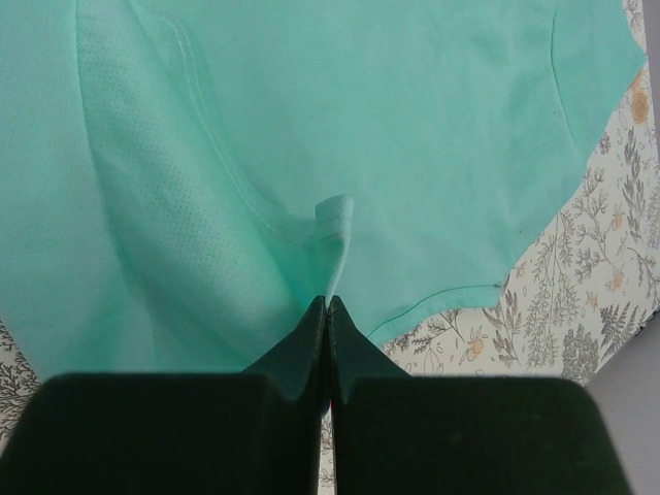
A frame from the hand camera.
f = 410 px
(1) Which one is more in the foreground, the surface at (x=323, y=99) or the surface at (x=263, y=336)? Tell me briefly.
Solution: The surface at (x=263, y=336), I think.
(2) Which one is more in the foreground, the surface at (x=221, y=301) or the surface at (x=244, y=94)? Tell me briefly.
Solution: The surface at (x=221, y=301), I think.
(3) Which one is more in the foreground, the surface at (x=586, y=306) or the surface at (x=63, y=330)? Tell me briefly.
Solution: The surface at (x=63, y=330), I think.
(4) i need the depth for the surface at (x=311, y=70)
Measure in cm. Tell me briefly.
Solution: Looks like 20.5 cm.
(5) Could you tell me how far apart the surface at (x=311, y=70) and the surface at (x=221, y=301) really are, in cm? Tell me briefly.
Solution: Roughly 12.7 cm in a straight line.
(6) Let me check the distance from the surface at (x=586, y=306) to the surface at (x=244, y=94). Measure in cm. Tell me briefly.
Solution: Roughly 34.1 cm.
